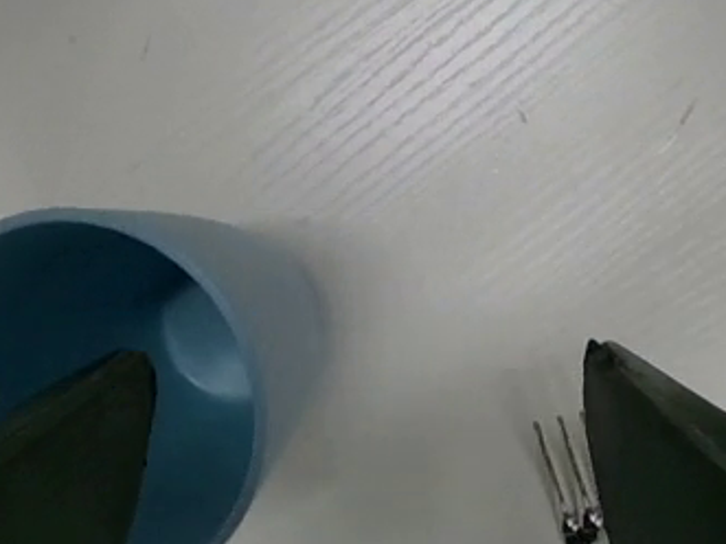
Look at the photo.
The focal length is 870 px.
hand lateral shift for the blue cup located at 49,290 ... Left 3.1 inches.
